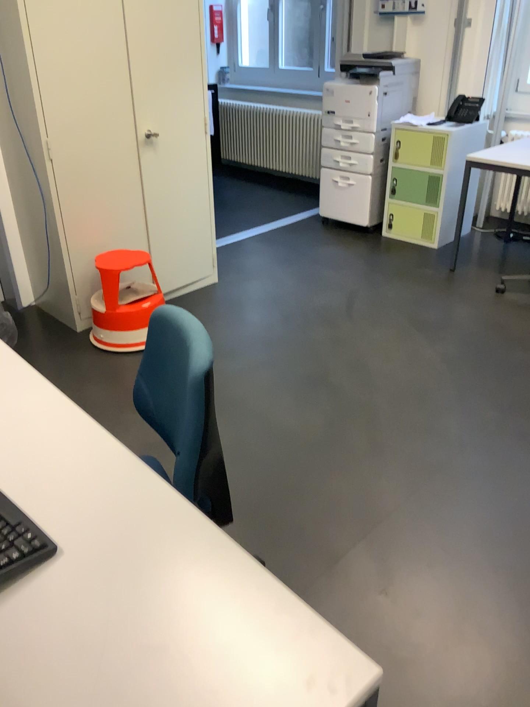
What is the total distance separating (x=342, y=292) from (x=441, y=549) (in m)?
1.97

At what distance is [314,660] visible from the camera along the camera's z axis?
2.55 ft

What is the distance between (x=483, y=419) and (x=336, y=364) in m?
0.72

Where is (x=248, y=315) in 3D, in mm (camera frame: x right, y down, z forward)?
(-87, -174, 3320)

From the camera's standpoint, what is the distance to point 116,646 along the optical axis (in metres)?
0.80

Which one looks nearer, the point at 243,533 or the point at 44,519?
the point at 44,519

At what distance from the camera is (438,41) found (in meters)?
4.29

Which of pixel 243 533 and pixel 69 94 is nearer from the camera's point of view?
pixel 243 533

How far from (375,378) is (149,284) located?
1.34 meters

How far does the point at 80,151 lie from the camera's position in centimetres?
288

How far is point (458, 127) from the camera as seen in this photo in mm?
3932

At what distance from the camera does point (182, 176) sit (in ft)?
11.0

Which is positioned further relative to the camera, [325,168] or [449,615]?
[325,168]

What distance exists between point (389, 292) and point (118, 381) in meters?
1.74

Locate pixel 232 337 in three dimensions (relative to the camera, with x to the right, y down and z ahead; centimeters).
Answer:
(-17, -5, 309)

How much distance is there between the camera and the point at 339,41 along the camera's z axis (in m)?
4.45

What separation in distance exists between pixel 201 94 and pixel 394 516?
2524 millimetres

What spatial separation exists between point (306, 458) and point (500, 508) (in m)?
0.69

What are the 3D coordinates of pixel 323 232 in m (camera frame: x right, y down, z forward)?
(0.46, -0.88, 4.56)

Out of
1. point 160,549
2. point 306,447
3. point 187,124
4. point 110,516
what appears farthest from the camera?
point 187,124

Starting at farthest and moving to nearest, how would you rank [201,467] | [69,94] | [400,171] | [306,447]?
[400,171] > [69,94] > [306,447] > [201,467]

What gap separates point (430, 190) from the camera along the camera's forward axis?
4203 mm

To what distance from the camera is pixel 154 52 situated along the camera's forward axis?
9.69 feet
